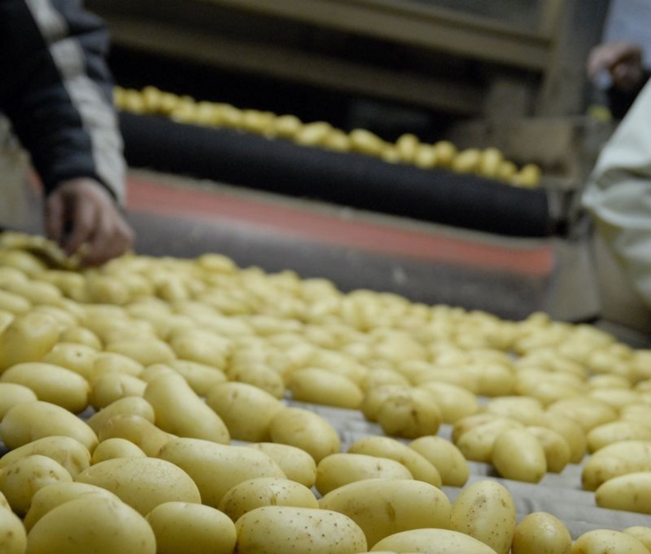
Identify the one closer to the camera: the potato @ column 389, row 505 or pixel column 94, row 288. the potato @ column 389, row 505
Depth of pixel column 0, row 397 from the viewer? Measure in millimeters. 835 mm
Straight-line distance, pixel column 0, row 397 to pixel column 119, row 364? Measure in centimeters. 9.8 cm
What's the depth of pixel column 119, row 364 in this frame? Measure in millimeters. 904 mm
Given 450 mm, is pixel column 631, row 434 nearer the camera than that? nope
